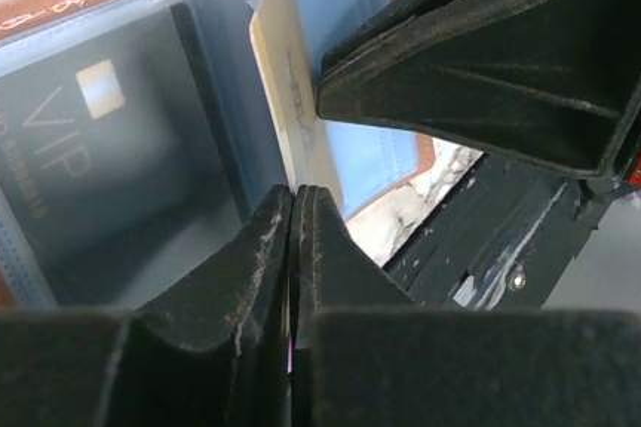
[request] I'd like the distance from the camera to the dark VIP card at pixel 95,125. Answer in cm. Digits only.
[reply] 13.8
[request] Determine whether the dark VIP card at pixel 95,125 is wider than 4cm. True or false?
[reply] true
